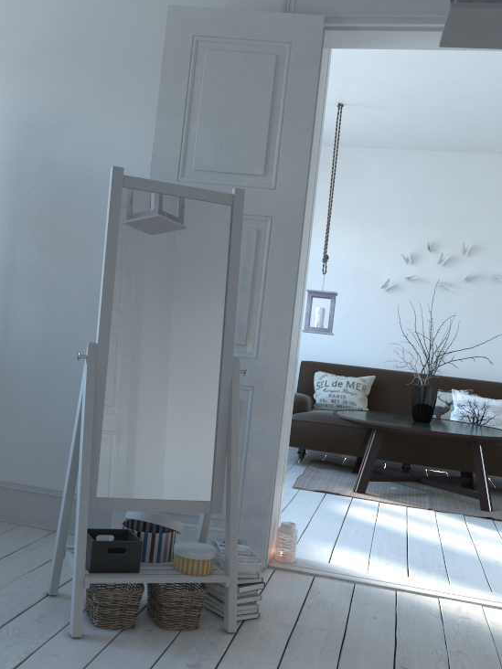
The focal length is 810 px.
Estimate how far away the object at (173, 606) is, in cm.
274.7
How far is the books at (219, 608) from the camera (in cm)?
286.2
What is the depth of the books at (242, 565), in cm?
285.2
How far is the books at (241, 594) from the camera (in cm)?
285.8
